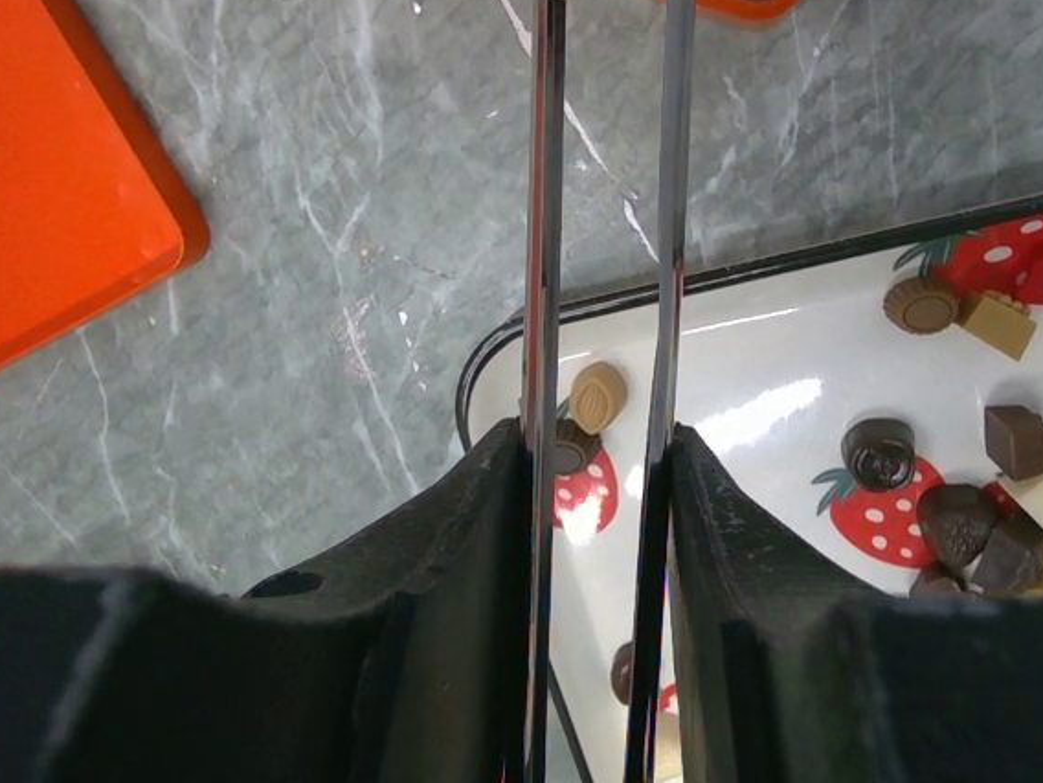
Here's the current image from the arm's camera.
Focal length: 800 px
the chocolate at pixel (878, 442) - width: 2.6 centimetres
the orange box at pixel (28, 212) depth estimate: 32.0 centimetres
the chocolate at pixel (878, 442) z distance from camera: 29.7 centimetres
